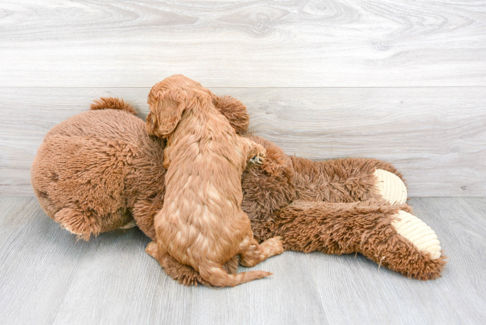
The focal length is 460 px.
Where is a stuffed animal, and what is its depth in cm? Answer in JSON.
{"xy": [274, 193], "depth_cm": 78.5}
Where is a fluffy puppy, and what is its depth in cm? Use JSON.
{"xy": [203, 186], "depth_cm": 67.7}
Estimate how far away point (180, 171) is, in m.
0.69
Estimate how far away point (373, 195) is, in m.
0.83
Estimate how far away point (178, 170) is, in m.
0.69
